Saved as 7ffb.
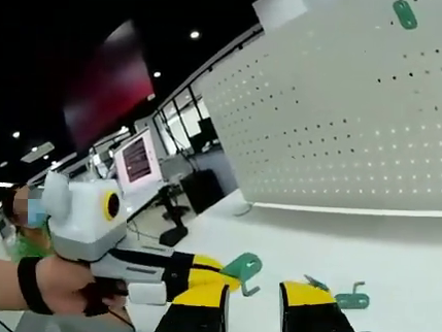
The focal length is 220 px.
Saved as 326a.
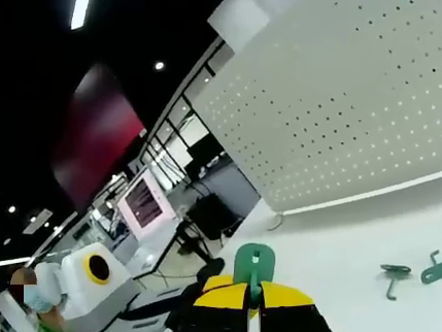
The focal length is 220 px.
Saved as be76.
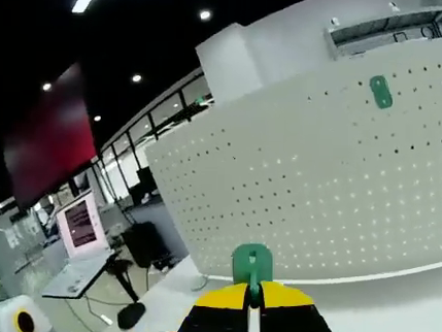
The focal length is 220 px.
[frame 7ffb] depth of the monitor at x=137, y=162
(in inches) 35.7in
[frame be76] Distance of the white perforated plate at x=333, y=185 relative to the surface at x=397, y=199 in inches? 4.2in
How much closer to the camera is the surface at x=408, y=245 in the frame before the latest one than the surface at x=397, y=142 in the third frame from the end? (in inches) 1.8in
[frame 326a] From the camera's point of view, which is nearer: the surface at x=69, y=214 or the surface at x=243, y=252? the surface at x=243, y=252
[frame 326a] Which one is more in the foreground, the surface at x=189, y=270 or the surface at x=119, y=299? the surface at x=119, y=299
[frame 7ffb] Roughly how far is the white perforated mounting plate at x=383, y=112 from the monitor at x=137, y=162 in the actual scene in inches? 35.2in
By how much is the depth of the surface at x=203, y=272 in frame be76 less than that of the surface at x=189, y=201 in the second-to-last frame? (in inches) 100.6in
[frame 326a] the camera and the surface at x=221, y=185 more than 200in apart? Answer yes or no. no
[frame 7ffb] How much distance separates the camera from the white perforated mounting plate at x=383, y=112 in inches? 9.7in
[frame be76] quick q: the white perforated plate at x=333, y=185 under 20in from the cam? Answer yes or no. yes
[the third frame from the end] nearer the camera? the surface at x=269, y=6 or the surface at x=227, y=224 the surface at x=227, y=224
